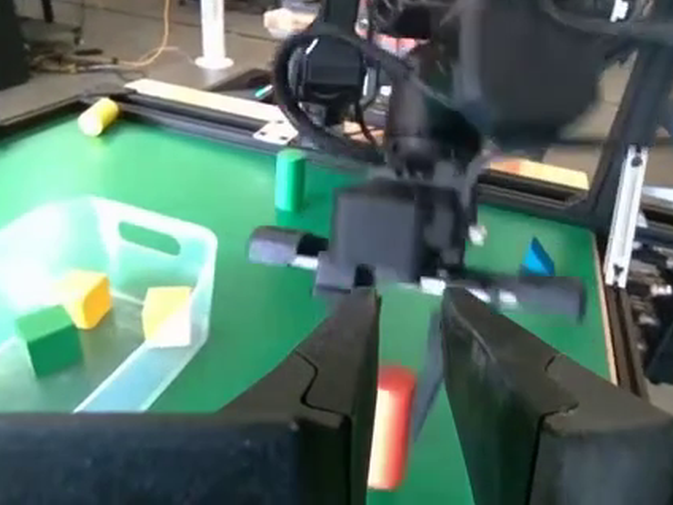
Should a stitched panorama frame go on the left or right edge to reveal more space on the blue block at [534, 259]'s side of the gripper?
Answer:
right
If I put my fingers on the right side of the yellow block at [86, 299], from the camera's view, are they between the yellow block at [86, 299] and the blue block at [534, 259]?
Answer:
yes
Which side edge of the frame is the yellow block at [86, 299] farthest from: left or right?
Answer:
right
